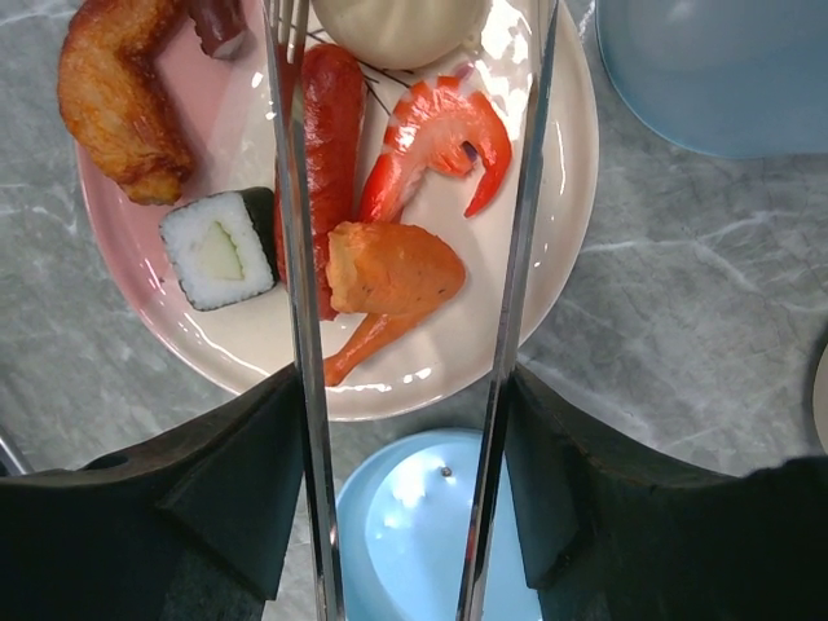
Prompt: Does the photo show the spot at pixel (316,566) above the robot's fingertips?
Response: No.

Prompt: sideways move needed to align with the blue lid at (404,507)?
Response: Left by 0.004m.

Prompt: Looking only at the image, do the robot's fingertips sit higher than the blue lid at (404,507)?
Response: Yes.

